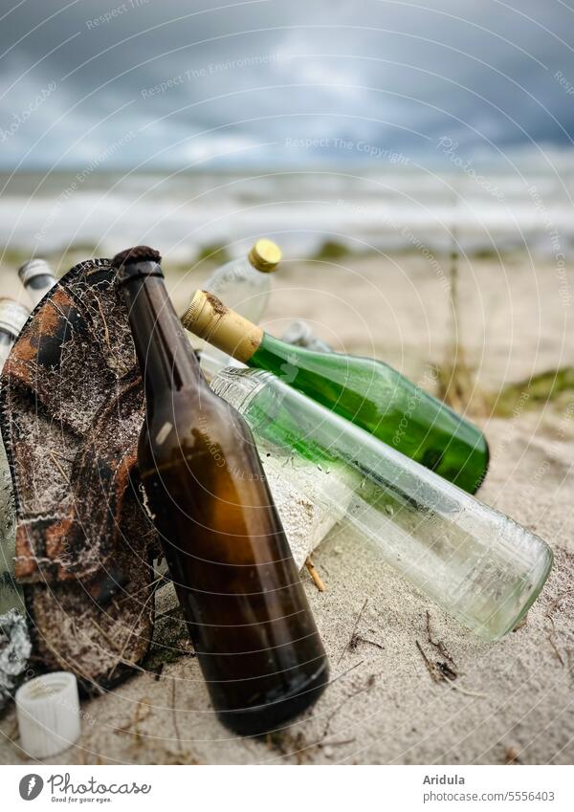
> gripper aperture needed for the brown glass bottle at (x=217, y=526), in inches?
Approx. 2.3 inches.
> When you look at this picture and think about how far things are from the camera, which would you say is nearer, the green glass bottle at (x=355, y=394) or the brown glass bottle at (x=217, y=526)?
The brown glass bottle.
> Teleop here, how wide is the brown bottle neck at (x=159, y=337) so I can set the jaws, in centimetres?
Approx. 2.7 centimetres.
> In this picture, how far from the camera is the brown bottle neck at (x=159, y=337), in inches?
Approx. 18.8 inches.
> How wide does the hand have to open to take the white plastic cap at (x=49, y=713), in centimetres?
Approx. 3.2 centimetres.
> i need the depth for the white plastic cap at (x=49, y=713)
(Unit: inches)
Approx. 17.6 inches.
